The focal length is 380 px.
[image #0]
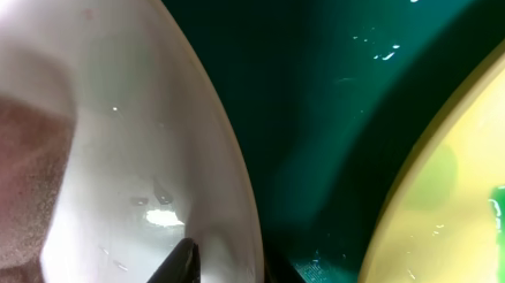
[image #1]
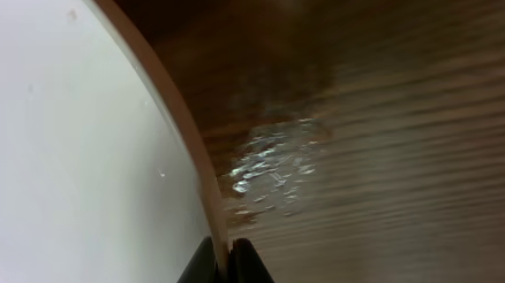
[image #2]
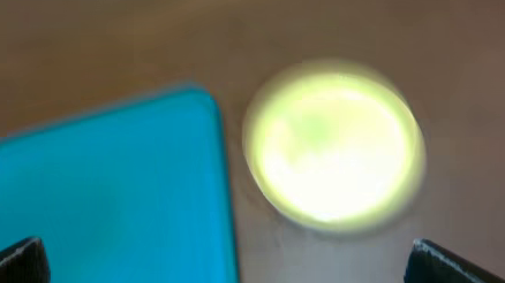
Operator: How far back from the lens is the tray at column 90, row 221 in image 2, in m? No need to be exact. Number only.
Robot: 0.49
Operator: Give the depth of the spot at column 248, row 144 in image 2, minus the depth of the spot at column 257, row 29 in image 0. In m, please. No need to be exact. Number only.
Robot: 0.40
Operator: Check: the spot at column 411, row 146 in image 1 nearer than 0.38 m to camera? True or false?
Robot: True
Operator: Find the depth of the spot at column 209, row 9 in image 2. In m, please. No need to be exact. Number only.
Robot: 0.61
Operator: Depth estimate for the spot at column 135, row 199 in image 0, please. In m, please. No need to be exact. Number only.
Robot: 0.09
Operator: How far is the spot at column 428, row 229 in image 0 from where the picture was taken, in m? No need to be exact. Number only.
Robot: 0.09
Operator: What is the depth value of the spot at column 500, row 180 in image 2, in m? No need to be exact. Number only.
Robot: 0.39
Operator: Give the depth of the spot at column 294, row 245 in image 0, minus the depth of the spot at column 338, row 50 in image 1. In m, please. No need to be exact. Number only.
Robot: -0.08
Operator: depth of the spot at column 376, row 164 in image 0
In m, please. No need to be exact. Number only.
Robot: 0.09
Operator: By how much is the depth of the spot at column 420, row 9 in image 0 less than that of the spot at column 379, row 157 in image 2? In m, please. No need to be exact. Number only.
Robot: 0.34
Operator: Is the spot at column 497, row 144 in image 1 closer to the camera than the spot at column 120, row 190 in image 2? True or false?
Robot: True
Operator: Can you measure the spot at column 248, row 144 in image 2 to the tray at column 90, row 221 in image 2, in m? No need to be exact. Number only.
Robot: 0.23
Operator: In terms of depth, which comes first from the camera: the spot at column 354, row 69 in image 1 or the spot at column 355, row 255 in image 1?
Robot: spot at column 354, row 69 in image 1
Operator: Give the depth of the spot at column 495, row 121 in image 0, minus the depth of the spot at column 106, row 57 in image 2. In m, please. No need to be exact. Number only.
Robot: -0.55
